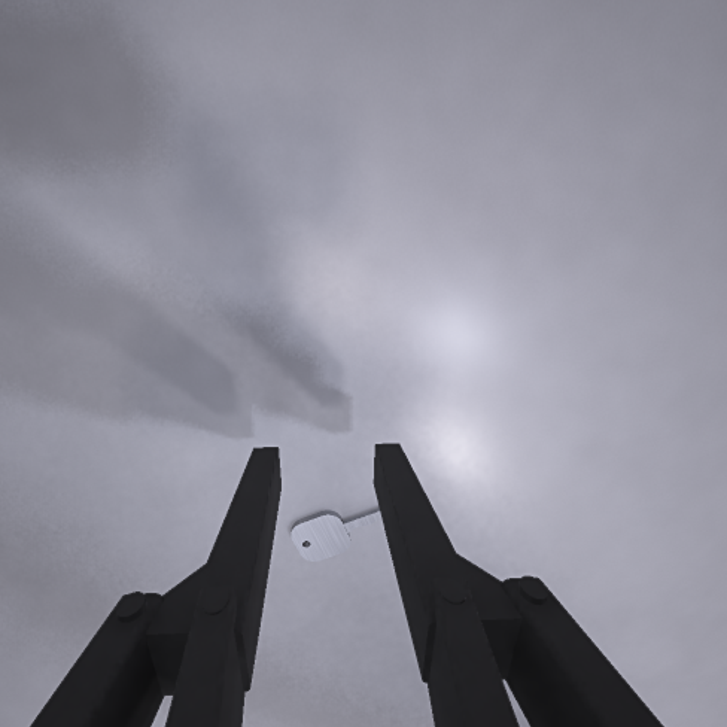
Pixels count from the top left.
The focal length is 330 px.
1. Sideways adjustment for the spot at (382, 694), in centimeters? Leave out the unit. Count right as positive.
+3.5
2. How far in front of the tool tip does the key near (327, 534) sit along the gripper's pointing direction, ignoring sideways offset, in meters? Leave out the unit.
0.023
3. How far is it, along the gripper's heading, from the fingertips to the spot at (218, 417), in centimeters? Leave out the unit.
2.4
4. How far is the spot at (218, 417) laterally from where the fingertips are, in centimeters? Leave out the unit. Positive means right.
-4.4
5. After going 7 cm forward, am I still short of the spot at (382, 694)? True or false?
false
